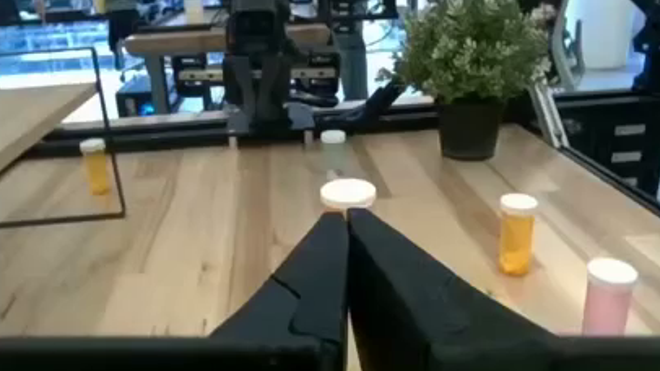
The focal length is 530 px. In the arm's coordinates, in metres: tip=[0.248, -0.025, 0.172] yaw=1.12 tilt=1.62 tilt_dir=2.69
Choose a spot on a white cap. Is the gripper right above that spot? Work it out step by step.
White cap: at (347, 194)
Spot straight below the gripper: below the picture
Gap right in the picture ≈ 0.025 m
Gap up in the picture ≈ 0.297 m
Picture right, in the arm's axes = (cos(yaw), sin(yaw)) = (cos(1.12), sin(1.12)) = (0.436, 0.900)
Picture up, in the arm's axes = (-sin(yaw), cos(yaw)) = (-0.900, 0.436)
Move = gap right × picture right + gap up × picture up = 0.025 × (0.436, 0.900) + 0.297 × (-0.900, 0.436) = (-0.256, 0.152) m
Target = tip + move = (0.248, -0.025) + (-0.256, 0.152) = (-0.008, 0.127) m
Distance to move = √((-0.256)² + 0.152²) = 0.298 m
Lined up (within 0.02 m)? 0.298 ≥ 0.02, so no
